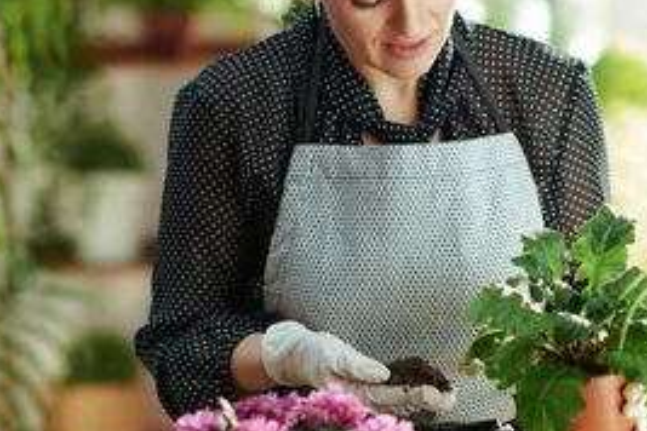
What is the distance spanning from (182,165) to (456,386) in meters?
0.38

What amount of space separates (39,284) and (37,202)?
334 millimetres

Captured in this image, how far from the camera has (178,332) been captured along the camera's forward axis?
2437 millimetres

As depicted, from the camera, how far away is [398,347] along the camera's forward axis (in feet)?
7.82

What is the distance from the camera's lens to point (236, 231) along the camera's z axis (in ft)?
8.11

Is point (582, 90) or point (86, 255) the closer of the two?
point (582, 90)

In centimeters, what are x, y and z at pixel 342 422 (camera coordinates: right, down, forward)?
(2, 18, 194)

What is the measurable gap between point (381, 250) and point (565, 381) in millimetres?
411

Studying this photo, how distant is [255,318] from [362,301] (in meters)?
0.13

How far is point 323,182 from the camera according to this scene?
243 cm

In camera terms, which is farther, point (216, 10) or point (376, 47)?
point (216, 10)

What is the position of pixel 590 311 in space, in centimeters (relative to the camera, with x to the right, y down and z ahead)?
(24, 9, 207)

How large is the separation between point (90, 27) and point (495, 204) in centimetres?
284

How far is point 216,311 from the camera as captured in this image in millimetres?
2456

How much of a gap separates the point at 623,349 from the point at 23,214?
339 centimetres

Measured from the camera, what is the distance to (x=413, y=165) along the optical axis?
2413 millimetres

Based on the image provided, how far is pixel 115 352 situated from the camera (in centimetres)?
510

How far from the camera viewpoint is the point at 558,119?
250cm

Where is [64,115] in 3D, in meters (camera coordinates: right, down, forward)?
(-0.59, -0.23, 5.20)

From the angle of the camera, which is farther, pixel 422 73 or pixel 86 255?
pixel 86 255

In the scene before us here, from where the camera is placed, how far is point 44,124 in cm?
512
